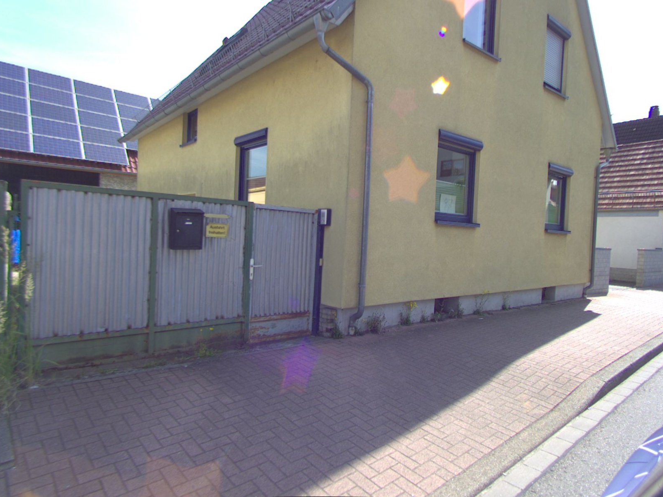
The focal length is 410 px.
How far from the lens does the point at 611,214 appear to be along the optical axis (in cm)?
1662

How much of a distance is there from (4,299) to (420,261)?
16.1 ft

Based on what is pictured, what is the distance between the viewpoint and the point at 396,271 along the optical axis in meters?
5.79

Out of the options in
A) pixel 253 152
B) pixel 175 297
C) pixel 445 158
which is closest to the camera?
pixel 175 297

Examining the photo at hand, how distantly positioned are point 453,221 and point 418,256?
3.13 feet

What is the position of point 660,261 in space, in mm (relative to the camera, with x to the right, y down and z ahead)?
(11726, 436, 14951)

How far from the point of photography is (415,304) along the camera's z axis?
675cm

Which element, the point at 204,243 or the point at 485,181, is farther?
the point at 485,181

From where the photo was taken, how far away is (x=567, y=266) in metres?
9.33

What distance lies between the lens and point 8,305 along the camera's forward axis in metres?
3.34

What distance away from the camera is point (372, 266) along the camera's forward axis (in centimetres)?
551

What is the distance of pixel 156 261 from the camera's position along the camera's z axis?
4.05 meters

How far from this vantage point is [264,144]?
5446mm

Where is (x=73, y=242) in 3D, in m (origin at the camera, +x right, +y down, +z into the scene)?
(-2.31, -0.06, 3.63)

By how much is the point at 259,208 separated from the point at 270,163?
0.82 metres

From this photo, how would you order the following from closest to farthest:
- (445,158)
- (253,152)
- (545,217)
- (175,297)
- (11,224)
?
(11,224) < (175,297) < (253,152) < (445,158) < (545,217)

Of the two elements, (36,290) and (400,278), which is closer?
(36,290)

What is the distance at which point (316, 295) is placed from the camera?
4.91 metres

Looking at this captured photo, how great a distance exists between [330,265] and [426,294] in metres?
1.91

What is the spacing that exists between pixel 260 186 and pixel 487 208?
4009 mm

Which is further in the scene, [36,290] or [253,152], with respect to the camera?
[253,152]

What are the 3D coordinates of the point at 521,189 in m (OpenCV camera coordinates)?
(3.59, -1.09, 7.87)

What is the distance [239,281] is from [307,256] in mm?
834
